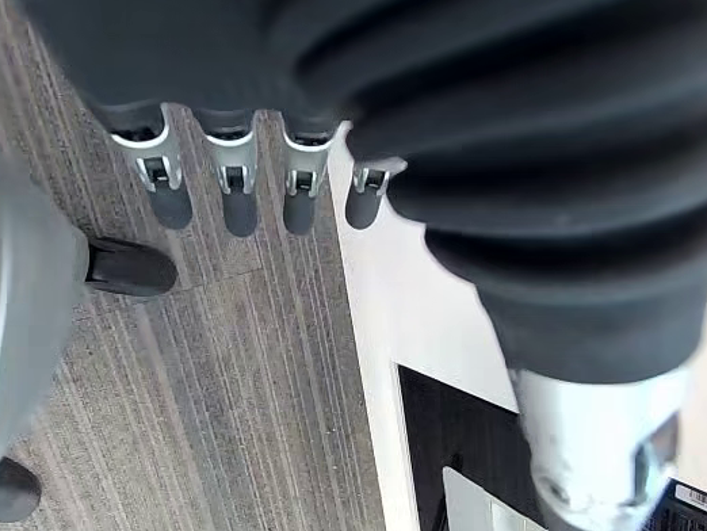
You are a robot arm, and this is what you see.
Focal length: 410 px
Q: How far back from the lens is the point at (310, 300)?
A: 667 millimeters
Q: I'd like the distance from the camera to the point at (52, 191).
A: 474 millimeters
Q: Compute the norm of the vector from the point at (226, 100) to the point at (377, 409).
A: 829 millimeters
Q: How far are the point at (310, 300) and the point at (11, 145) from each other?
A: 423 millimeters
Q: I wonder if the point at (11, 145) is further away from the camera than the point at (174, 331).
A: No
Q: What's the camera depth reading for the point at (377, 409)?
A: 832 millimeters
